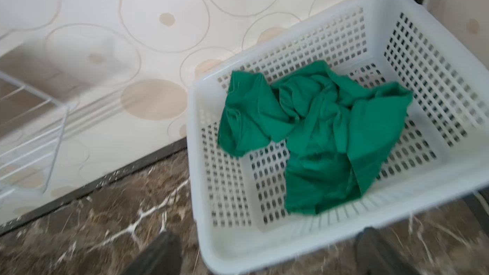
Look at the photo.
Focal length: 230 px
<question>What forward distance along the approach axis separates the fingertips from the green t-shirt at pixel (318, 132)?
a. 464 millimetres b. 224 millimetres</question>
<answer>b</answer>
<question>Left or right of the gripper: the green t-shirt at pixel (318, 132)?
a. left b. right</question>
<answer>b</answer>
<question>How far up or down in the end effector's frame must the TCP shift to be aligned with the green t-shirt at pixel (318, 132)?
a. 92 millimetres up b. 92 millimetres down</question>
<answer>b</answer>
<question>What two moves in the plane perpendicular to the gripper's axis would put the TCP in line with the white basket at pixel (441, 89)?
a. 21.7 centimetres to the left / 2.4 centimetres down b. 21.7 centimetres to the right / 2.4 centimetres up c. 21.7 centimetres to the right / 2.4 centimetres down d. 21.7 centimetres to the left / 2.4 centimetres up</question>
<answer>c</answer>
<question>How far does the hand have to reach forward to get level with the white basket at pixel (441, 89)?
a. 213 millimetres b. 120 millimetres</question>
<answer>a</answer>
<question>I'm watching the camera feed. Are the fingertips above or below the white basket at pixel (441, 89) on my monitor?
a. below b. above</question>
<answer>a</answer>
